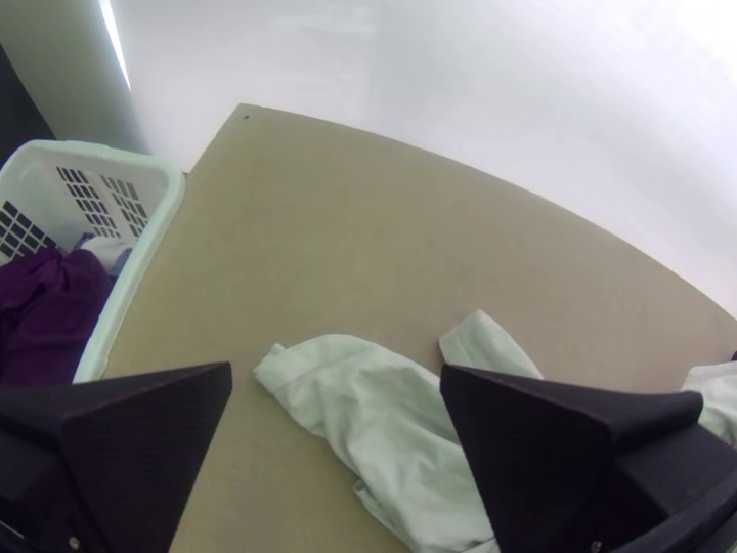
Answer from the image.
depth of the point at (269, 474): 0.253 m
the point at (478, 232) distance from viewpoint: 0.384 m
the point at (323, 507) range from camera: 0.249 m
the point at (298, 51) z-depth: 0.450 m
the point at (509, 134) distance to camera: 0.485 m
larger camera distance the point at (266, 311) or the point at (360, 175): the point at (360, 175)
the point at (266, 311)–the point at (509, 134) distance: 0.437 m
the point at (478, 232) to the point at (298, 51) straight line: 0.373 m
